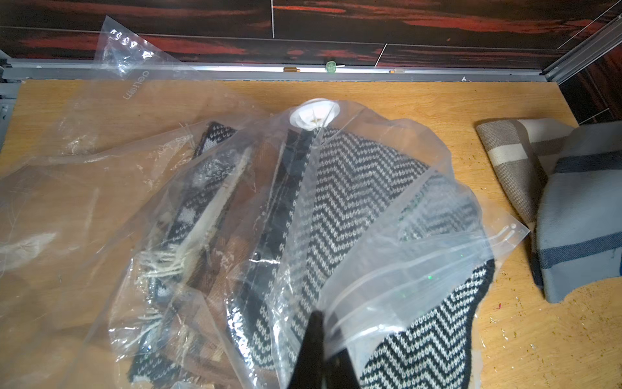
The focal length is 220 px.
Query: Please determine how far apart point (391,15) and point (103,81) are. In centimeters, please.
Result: about 49.5 cm
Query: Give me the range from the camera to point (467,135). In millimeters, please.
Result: about 458 mm
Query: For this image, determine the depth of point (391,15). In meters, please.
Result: about 0.372 m
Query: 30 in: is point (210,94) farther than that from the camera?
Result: no
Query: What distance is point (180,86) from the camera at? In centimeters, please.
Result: about 38.5 cm
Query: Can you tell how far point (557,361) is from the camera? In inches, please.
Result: about 13.7 in
